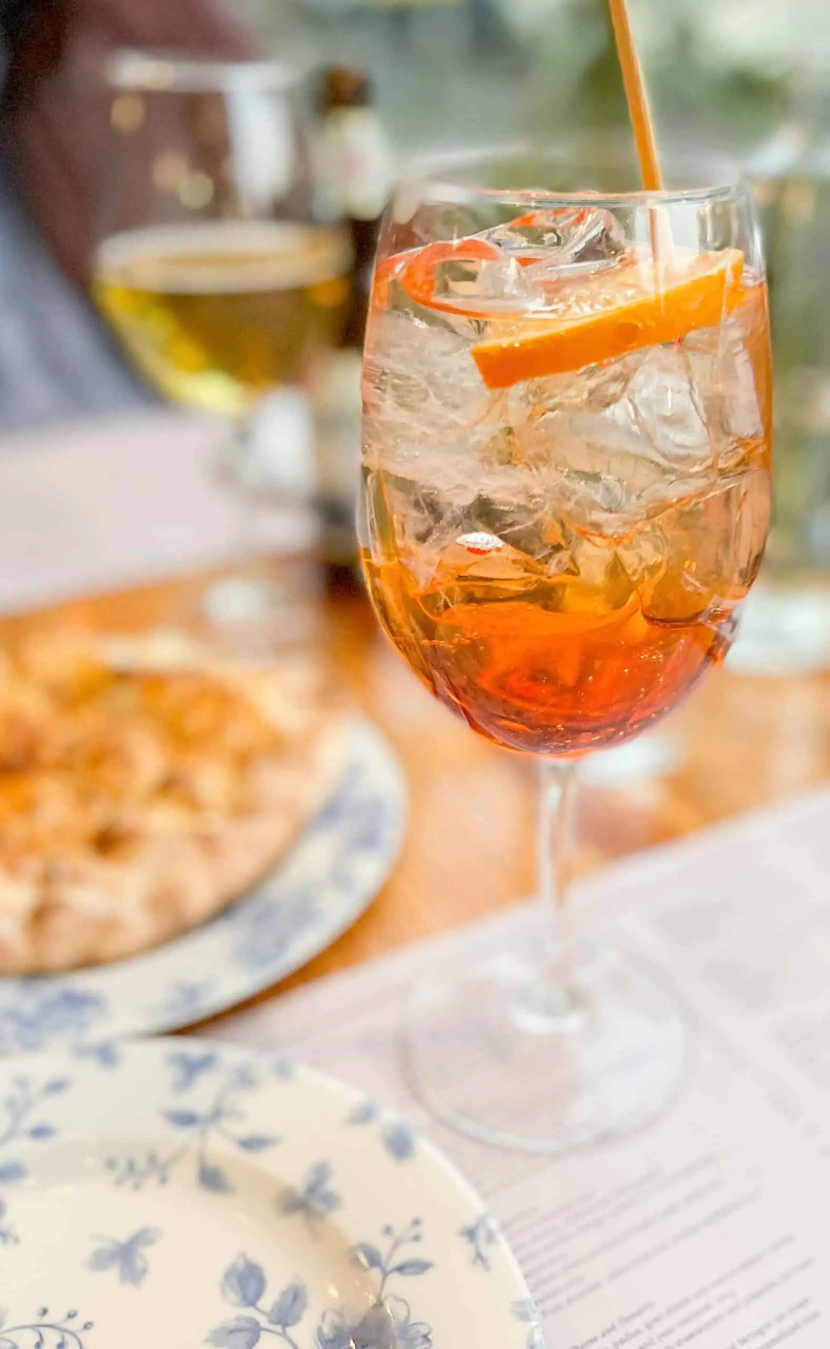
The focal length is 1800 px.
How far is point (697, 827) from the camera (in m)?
0.539
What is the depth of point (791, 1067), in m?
0.443
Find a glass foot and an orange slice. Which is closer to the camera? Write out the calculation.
Glass foot: pixel (547, 1051), depth ≈ 46.5 cm
Orange slice: pixel (618, 316), depth ≈ 36.4 cm
Compare the depths: 36.4 < 46.5
Closer: orange slice
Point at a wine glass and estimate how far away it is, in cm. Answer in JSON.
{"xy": [561, 560], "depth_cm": 38.0}
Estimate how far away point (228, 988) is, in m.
0.454
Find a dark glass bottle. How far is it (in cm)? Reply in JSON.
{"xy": [360, 216], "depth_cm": 71.2}
